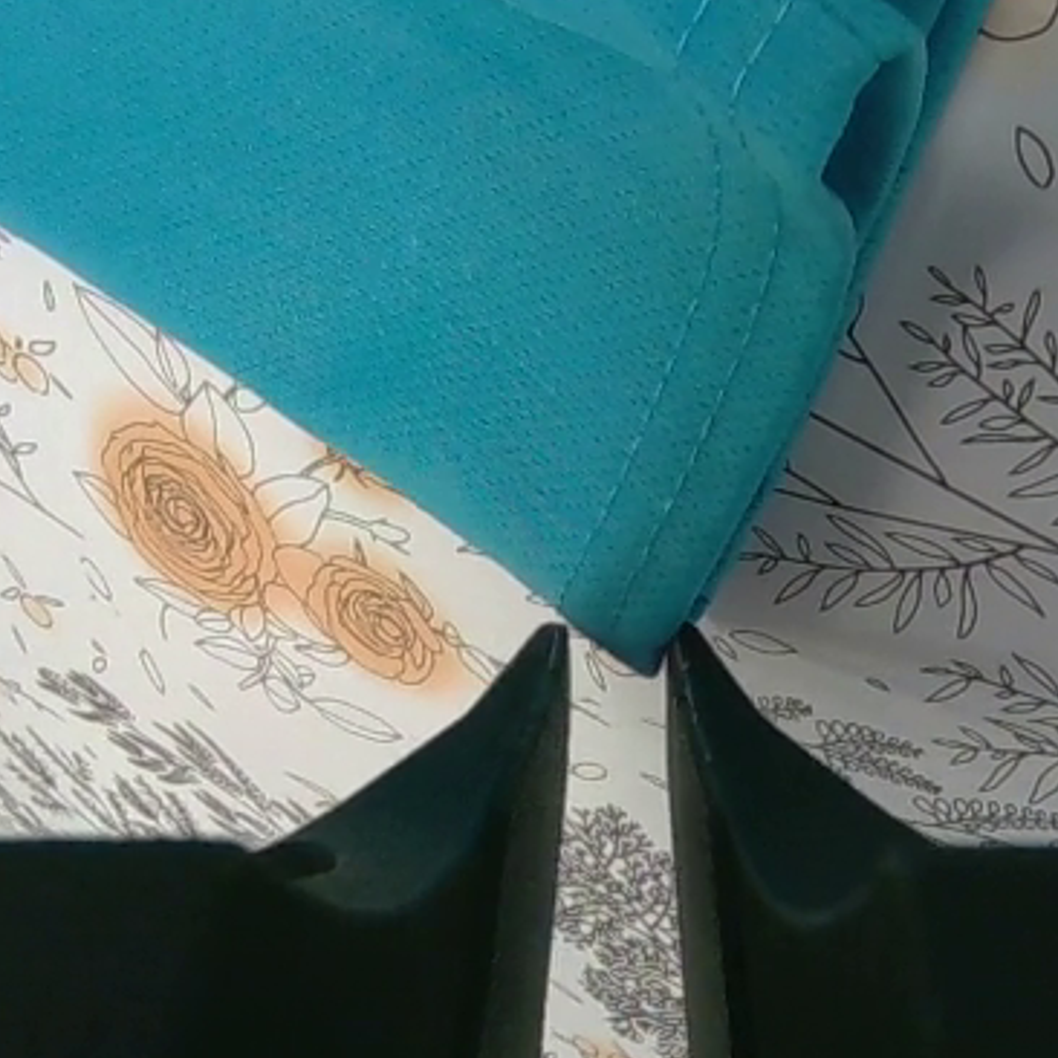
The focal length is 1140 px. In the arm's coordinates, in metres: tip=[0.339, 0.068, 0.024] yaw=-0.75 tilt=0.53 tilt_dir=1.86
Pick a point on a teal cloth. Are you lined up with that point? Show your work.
Teal cloth: pixel (498, 119)
Going straight down, the gripper lands at: (657, 591)
Gap right in the image ≈ -0.015 m
Gap up in the image ≈ 0.066 m
Image right, in the arm's axes = (cos(yaw), sin(yaw)) = (cos(-0.75), sin(-0.75)) = (0.732, -0.682)
Image up, in the arm's axes = (-sin(yaw), cos(yaw)) = (0.682, 0.732)
Move = gap right × image right + gap up × image up = -0.015 × (0.732, -0.682) + 0.066 × (0.682, 0.732) = (0.034, 0.059) m
Target = tip + move = (0.339, 0.068) + (0.034, 0.059) = (0.373, 0.127) m
Length of the move = √(0.034² + 0.059²) = 0.068 m
Lined up (within 0.02 m)? 0.068 ≥ 0.02, so no
